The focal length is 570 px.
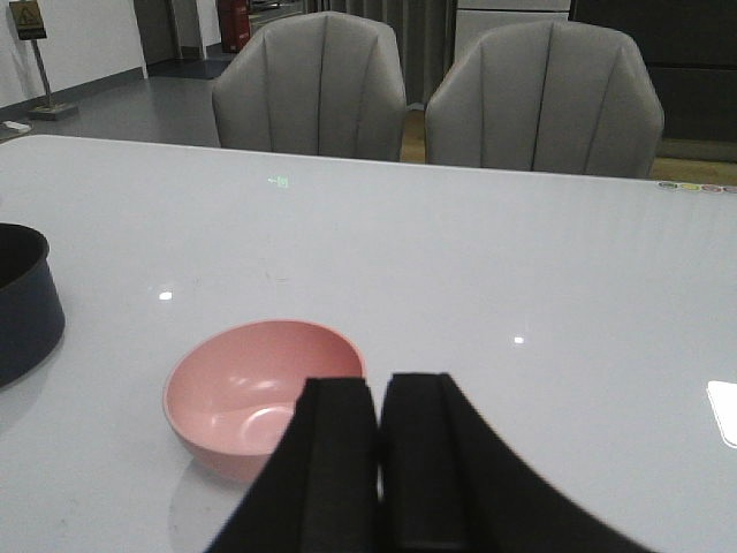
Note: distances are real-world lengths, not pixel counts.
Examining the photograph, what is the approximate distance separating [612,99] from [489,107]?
0.24 meters

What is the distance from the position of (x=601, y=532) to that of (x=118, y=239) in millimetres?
711

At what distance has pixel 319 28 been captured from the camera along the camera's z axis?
135.6cm

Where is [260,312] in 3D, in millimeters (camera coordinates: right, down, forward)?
(-101, 48, 551)

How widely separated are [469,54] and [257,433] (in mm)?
1035

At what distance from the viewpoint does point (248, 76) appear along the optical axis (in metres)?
1.35

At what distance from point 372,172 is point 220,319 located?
422 millimetres

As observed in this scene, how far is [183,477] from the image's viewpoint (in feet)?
1.25

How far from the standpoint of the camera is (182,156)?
3.144 ft

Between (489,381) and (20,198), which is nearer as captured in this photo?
(489,381)

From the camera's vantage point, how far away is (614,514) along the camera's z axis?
1.160 feet

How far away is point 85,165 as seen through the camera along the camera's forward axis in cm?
92.5

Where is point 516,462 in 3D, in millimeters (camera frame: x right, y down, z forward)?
(21, 28, 79)

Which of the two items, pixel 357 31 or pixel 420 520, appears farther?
pixel 357 31

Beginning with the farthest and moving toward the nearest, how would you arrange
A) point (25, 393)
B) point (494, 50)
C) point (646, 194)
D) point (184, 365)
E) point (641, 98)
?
point (494, 50)
point (641, 98)
point (646, 194)
point (25, 393)
point (184, 365)

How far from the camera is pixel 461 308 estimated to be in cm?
55.2

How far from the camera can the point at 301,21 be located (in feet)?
4.45

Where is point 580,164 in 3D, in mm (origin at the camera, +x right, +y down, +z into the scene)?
(456, -209, 1206)

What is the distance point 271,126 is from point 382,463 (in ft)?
4.55

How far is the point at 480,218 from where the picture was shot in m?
0.73

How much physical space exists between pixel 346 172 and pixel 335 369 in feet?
1.69

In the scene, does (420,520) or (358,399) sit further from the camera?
(358,399)

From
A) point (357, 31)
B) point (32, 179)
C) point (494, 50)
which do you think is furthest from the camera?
point (357, 31)
